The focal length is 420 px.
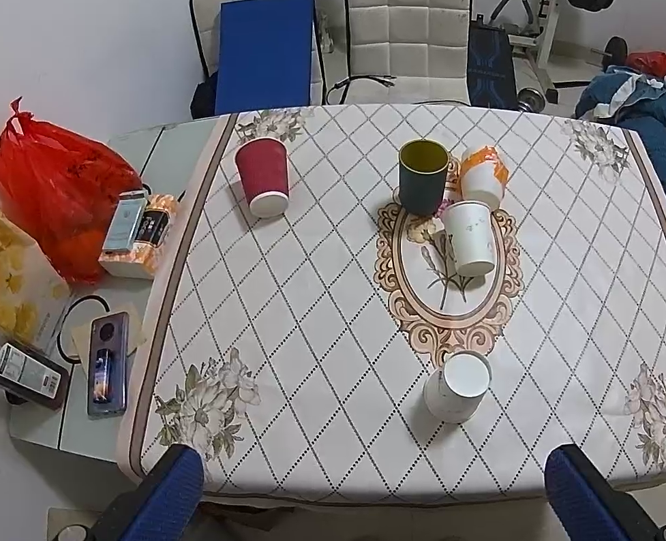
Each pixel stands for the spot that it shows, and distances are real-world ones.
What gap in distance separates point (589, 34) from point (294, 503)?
9.331 feet

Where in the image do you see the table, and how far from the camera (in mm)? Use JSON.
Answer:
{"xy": [301, 462], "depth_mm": 462}

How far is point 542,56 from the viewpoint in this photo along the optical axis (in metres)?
1.937

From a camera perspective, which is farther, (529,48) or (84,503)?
(529,48)

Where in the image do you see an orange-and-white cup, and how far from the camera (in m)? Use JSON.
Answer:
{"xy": [483, 174], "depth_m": 0.580}

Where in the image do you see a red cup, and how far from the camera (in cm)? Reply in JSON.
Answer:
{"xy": [264, 177], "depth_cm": 62.6}

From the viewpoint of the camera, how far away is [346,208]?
2.145 ft

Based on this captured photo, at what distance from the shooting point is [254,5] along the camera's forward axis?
1.112 meters

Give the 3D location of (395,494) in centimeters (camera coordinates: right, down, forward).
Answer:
(7.0, 25.9, 43.2)

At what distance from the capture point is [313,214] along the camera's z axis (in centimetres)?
65.5

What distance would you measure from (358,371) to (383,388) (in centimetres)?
3.8

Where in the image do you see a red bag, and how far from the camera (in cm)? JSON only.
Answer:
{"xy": [52, 189], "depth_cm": 56.2}

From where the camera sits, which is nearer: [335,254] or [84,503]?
[335,254]

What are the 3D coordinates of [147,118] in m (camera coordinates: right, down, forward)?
(-0.520, -0.434, 1.038)

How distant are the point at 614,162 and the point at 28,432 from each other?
116.6 cm

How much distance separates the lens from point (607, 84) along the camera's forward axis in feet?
4.693

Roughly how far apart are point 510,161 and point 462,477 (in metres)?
0.533

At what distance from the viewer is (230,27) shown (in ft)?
3.744

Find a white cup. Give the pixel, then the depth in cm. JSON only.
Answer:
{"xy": [458, 387], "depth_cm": 40.5}

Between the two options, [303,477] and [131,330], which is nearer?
[303,477]

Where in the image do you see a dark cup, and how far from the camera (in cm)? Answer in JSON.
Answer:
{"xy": [424, 177], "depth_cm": 54.7}

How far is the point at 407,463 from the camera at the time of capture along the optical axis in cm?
44.7

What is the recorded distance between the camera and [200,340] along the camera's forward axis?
56.6 centimetres
